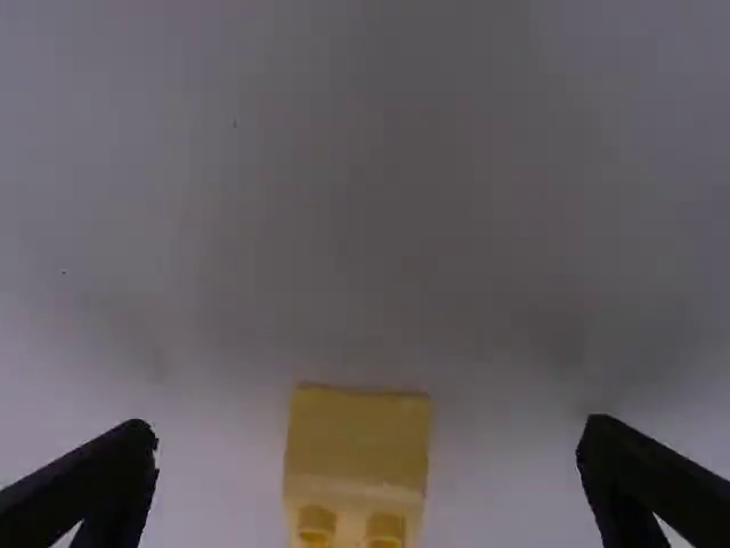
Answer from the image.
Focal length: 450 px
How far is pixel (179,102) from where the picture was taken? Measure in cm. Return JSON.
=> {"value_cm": 7.0}
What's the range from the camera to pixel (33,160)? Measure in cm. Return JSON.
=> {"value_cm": 7.8}
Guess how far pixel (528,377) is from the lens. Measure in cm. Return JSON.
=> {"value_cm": 9.8}
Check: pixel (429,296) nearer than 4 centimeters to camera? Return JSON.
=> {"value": false}
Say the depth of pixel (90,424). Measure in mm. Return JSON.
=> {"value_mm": 123}
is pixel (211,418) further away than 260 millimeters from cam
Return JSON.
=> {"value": false}
